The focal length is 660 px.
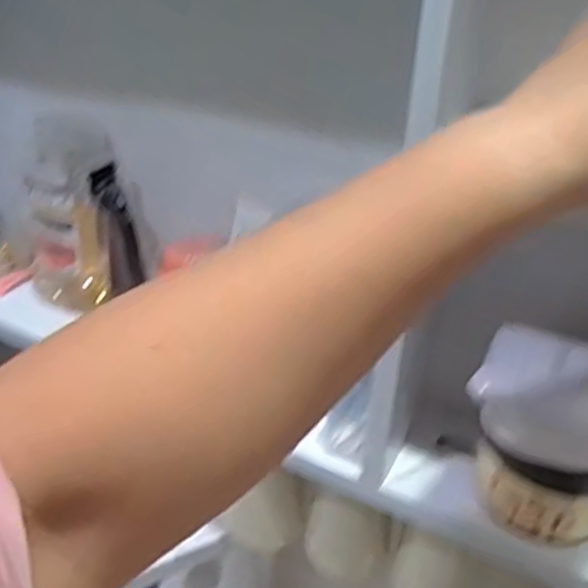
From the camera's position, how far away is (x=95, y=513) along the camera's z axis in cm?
21.0

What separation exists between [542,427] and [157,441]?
25.6 cm

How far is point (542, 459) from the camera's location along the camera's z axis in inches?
15.41

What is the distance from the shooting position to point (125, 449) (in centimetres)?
20.3

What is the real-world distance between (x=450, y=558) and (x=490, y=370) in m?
0.17

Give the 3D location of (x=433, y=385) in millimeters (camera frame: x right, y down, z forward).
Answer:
(101, 65, 499)

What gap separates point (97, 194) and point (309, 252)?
0.35m

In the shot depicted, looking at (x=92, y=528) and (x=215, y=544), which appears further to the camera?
(x=215, y=544)

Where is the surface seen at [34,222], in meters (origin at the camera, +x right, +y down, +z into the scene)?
(-0.227, -0.063, 0.559)

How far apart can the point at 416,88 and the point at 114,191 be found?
29.6cm

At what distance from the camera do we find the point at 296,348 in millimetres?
209

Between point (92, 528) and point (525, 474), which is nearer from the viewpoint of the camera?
point (92, 528)

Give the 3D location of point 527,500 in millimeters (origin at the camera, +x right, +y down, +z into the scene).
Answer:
(134, 117, 404)

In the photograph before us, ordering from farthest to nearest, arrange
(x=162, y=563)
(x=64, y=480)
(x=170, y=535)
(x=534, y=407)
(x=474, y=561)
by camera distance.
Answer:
(x=162, y=563)
(x=474, y=561)
(x=534, y=407)
(x=170, y=535)
(x=64, y=480)

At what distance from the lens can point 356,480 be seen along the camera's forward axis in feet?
1.46

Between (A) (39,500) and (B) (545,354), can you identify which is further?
(B) (545,354)

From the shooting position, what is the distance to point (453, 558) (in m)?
0.49

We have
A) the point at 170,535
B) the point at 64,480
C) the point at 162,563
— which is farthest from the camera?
the point at 162,563

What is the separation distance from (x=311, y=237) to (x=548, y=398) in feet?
0.72

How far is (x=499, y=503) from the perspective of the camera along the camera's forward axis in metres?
0.41

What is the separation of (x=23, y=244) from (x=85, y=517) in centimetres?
48.7

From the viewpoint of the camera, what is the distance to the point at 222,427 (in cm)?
20.8

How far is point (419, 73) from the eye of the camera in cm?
30.9
